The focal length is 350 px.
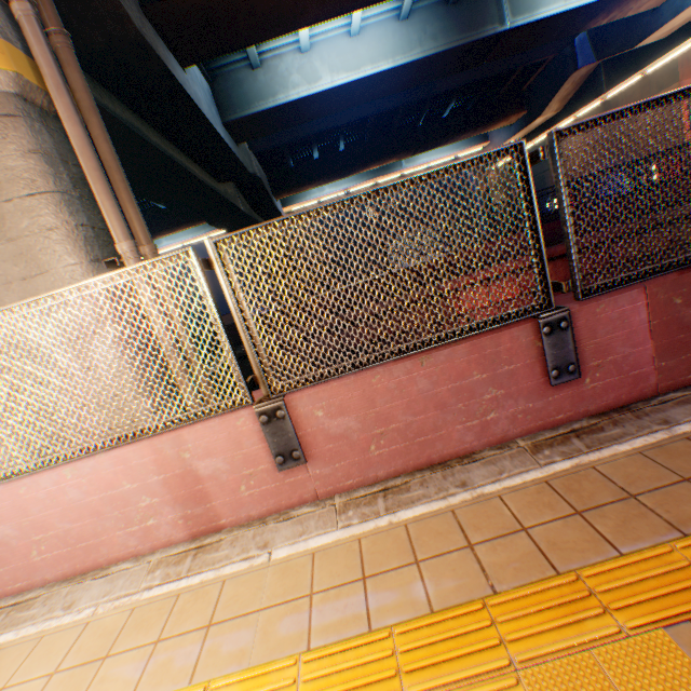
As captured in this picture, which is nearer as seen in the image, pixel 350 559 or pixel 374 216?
pixel 350 559

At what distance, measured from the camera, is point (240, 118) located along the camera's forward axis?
40.0 feet

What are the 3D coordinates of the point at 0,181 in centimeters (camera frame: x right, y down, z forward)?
(-369, -175, 369)

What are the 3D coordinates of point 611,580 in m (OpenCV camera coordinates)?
(1.31, 1.16, 1.70)

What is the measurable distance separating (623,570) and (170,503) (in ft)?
10.2

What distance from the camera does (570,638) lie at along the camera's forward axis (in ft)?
5.01

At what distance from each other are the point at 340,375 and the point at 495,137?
104 ft

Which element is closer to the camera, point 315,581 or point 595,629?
point 595,629

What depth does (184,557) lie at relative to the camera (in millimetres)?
2801

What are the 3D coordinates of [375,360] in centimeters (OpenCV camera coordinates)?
(22, 11, 255)

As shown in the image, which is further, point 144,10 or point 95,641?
point 144,10

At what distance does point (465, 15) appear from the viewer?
38.9ft

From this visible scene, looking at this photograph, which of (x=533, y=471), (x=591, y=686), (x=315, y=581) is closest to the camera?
(x=591, y=686)

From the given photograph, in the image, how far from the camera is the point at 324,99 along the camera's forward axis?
1277 centimetres

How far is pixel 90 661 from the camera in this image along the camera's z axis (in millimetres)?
2184

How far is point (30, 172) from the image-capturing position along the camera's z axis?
3740 mm

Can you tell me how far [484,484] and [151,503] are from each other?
2706 millimetres

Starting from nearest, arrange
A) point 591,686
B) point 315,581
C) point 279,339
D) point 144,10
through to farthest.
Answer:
point 591,686, point 315,581, point 144,10, point 279,339

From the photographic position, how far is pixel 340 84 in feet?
39.8

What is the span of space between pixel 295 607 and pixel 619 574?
177 cm

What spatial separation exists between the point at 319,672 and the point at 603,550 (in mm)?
1613

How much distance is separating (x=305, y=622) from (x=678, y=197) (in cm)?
1856

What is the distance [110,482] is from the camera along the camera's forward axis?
9.33 ft
